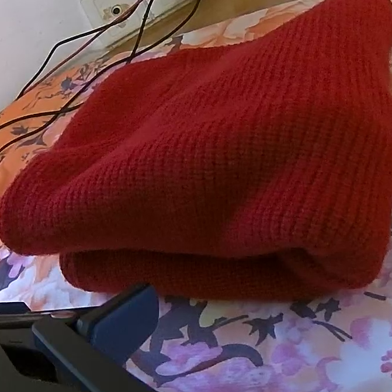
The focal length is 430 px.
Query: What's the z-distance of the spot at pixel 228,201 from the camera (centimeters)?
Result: 18.6 cm
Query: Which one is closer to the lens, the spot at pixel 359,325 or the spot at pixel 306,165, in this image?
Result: the spot at pixel 306,165
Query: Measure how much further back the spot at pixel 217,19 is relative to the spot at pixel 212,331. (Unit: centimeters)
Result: 32.6 cm
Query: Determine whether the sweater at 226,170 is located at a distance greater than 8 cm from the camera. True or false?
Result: true
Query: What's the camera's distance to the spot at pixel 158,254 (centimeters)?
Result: 23.8 cm
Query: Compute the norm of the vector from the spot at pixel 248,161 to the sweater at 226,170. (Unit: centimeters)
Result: 1.0 cm
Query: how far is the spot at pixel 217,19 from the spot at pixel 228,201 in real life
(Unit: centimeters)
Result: 45.0 cm
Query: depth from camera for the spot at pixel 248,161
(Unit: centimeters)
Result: 17.9 cm
